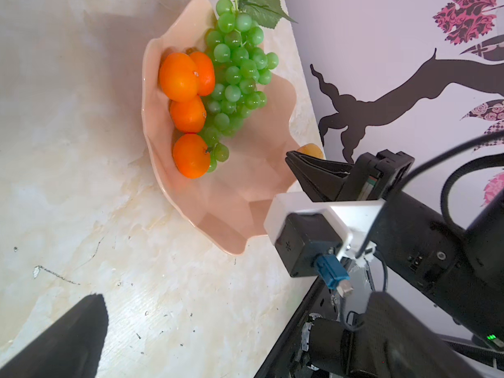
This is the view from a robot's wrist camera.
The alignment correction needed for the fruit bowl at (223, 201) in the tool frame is 10 millimeters to the left and 102 millimeters down.
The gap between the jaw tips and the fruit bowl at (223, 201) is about 225 millimeters.
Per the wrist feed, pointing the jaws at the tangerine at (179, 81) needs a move up.
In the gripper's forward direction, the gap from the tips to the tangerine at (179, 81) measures 187 millimeters.
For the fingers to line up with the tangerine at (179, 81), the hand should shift 48 millimeters to the left.
